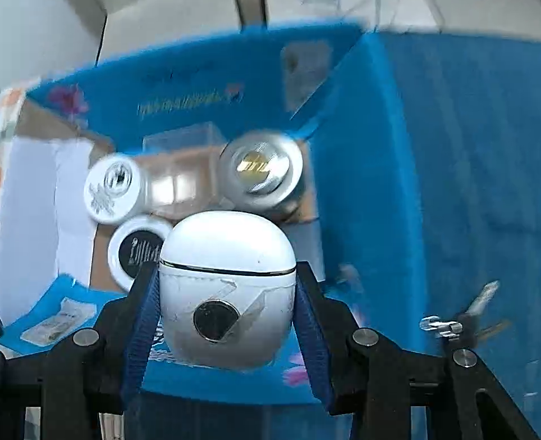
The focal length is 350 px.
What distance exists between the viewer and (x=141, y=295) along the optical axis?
92 millimetres

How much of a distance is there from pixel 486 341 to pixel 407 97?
237 mm

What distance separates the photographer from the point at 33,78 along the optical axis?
74.7 centimetres

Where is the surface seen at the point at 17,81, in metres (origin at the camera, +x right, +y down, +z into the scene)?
(-0.668, -0.357, 0.686)

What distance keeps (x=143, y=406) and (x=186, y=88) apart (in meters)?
0.29

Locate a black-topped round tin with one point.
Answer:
[137,247]

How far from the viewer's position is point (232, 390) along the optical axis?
0.19 meters

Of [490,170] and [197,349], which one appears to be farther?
[490,170]

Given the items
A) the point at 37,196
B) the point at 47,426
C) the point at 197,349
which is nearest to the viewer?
the point at 47,426

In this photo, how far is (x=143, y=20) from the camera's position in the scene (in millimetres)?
783

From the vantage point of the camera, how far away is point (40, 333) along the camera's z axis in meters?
0.23

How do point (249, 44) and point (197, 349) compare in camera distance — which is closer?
point (197, 349)

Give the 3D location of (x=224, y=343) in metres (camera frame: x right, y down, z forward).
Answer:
(-0.013, 0.038, 0.100)

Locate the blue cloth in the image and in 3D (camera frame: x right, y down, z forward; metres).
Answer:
(508, 194), at (0.225, -0.016, 0.270)

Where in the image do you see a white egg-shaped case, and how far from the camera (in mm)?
[227, 284], 97 mm

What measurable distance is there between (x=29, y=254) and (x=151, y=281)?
0.804ft

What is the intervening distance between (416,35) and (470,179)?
164 millimetres

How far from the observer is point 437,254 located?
27.3 centimetres

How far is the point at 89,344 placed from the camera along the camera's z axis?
2.69 inches

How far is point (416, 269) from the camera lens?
18.6cm
